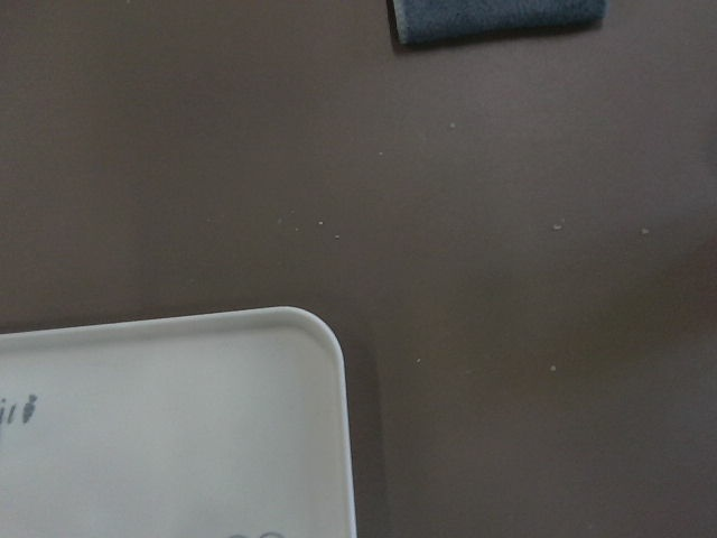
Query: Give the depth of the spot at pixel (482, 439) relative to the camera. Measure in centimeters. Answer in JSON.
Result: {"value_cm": 28.0}
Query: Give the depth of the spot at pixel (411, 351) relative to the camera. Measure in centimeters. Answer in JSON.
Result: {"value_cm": 29.1}
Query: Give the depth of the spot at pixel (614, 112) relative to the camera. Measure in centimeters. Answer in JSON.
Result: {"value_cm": 29.5}
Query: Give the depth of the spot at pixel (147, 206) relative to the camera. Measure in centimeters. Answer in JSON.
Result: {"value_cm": 32.3}
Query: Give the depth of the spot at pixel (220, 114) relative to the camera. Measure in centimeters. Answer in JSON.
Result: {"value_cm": 32.5}
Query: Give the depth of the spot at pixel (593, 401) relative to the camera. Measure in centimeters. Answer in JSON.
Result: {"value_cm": 27.5}
